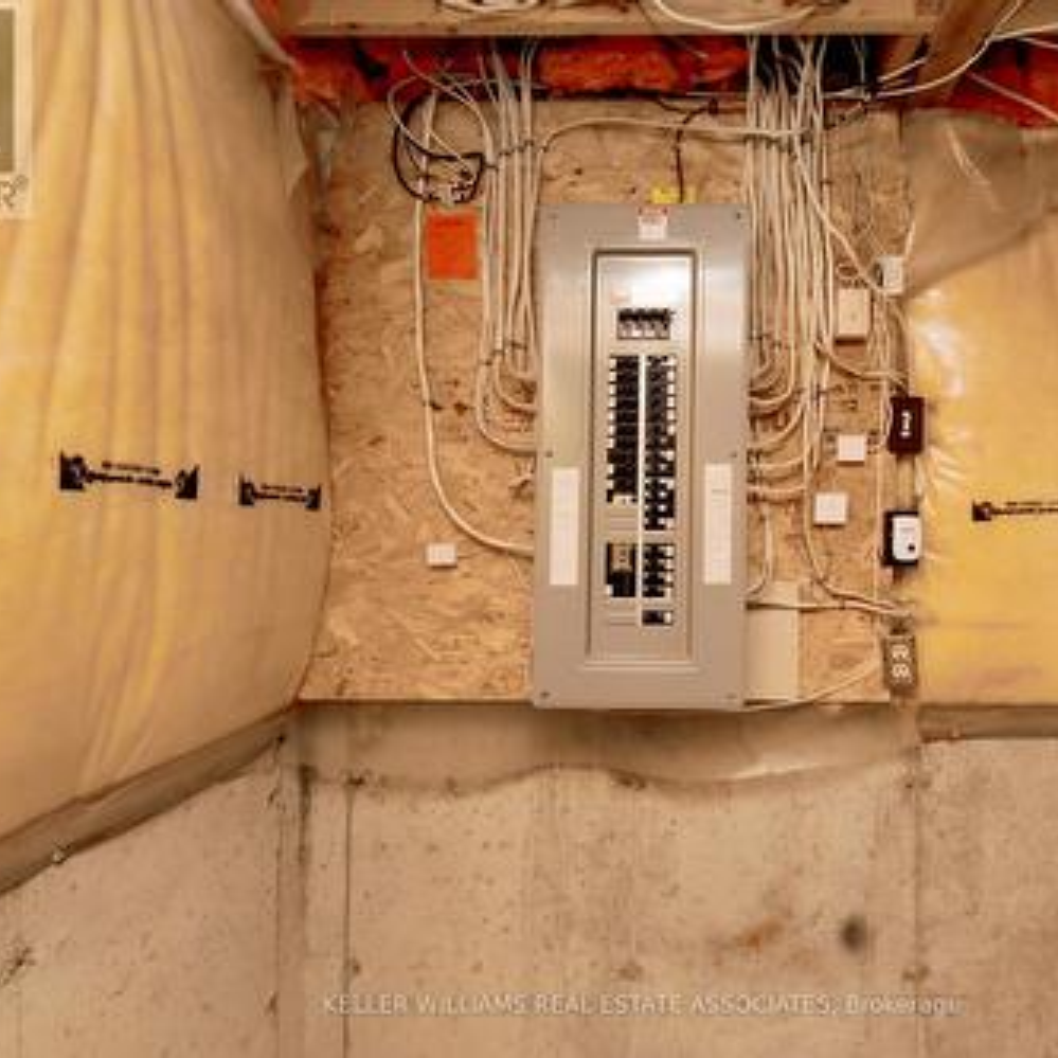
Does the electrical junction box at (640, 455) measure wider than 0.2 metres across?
Yes.

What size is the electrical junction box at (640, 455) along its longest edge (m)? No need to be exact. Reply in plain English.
I'd say 0.9 metres.

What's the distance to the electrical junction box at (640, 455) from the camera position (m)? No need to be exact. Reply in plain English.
About 1.8 metres from the camera.

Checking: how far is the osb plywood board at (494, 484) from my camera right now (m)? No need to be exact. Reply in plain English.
1.9 metres or so.

